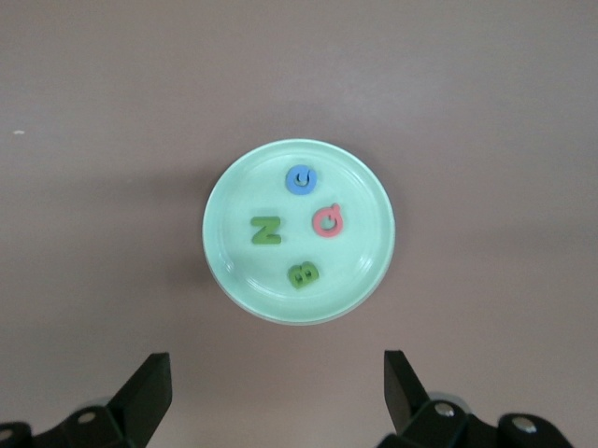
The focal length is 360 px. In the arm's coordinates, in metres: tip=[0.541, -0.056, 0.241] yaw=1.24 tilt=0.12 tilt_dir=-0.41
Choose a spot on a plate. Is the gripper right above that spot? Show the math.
Plate: at (297, 232)
Going straight down, the gripper lands at: (291, 229)
Error right in the picture ≈ 0.007 m
Error up in the picture ≈ -0.004 m
Picture right, in the arm's axes = (cos(yaw), sin(yaw)) = (cos(1.24), sin(1.24)) = (0.325, 0.946)
Picture up, in the arm's axes = (-sin(yaw), cos(yaw)) = (-0.946, 0.325)
Move = error right · picture right + error up · picture up = 0.007 · (0.325, 0.946) + (-0.004) · (-0.946, 0.325) = (0.006, 0.005) m
New position = tip + move = (0.541, -0.056) + (0.006, 0.005) = (0.547, -0.051) m
Length of the move = √(0.006² + 0.005²) = 0.008 m
Lined up (within 0.02 m)? 0.008 < 0.02, so yes
